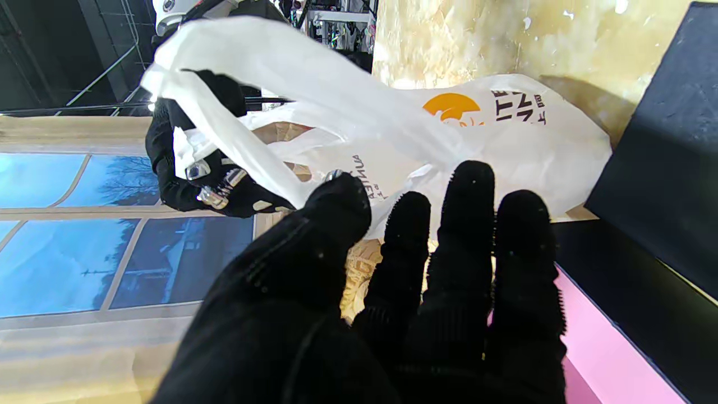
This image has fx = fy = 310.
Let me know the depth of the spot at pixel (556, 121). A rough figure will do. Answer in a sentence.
The depth at the spot at pixel (556, 121) is 22 centimeters.
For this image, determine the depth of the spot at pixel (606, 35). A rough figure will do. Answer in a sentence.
Seen from the camera, the spot at pixel (606, 35) lies at a depth of 23 centimeters.
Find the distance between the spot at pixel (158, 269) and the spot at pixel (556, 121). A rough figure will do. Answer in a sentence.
The spot at pixel (556, 121) lies at a distance from the spot at pixel (158, 269) of about 65 centimeters.
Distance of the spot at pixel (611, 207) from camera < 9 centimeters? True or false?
False.
